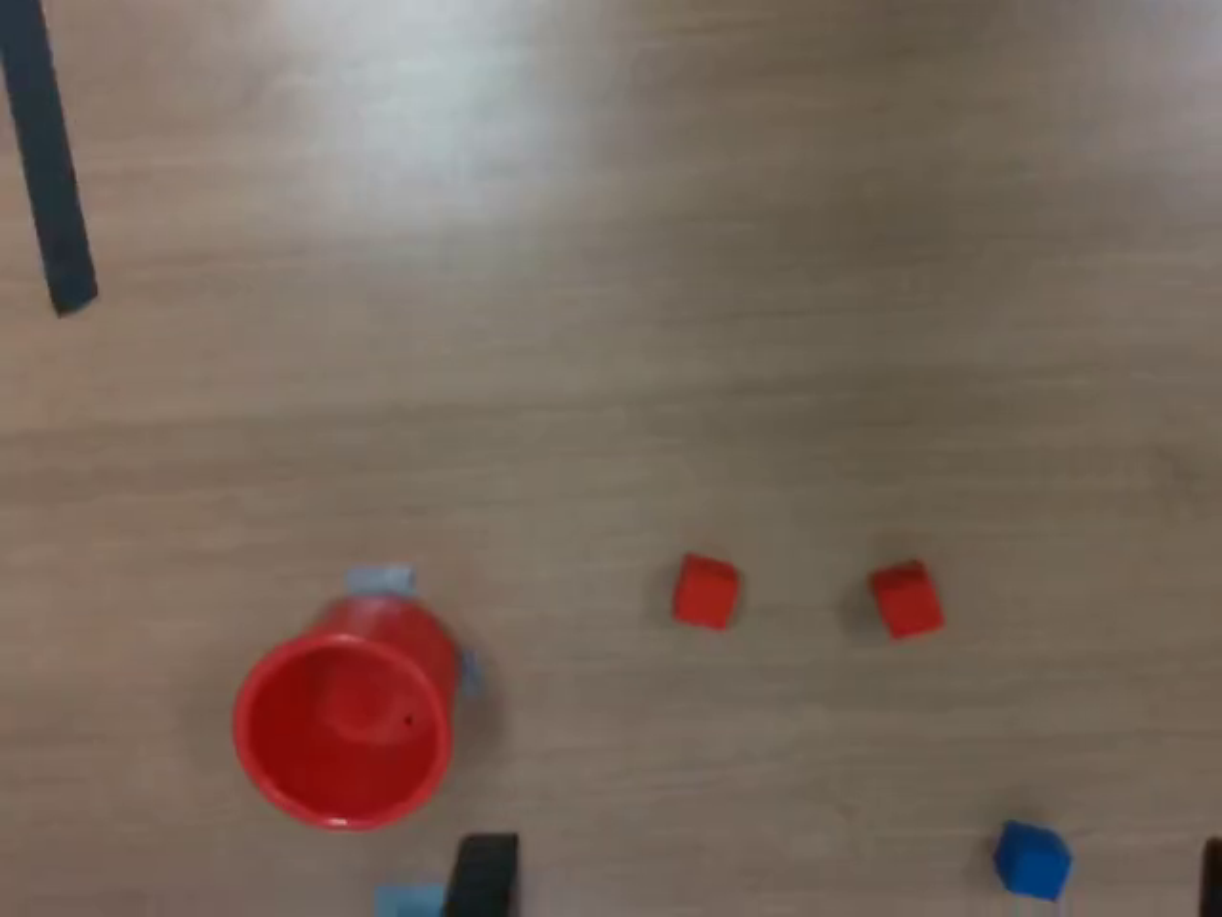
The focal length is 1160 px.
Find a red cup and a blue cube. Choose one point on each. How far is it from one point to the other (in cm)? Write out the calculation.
Red cup: at (340, 715), depth: about 58.3 cm
Blue cube: at (1033, 858), depth: about 56.6 cm
Gap in the image plane: about 34.3 cm
Depth gap = 58.3 - 56.6 = 1.7 cm
Straight-line distance = sqrt(gap in the image plane^2 + depth gap^2) = sqrt(34.3^2 + 1.7^2) = 34.3 cm
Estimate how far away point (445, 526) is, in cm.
56.5
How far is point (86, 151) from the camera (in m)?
0.528
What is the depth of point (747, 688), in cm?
57.9
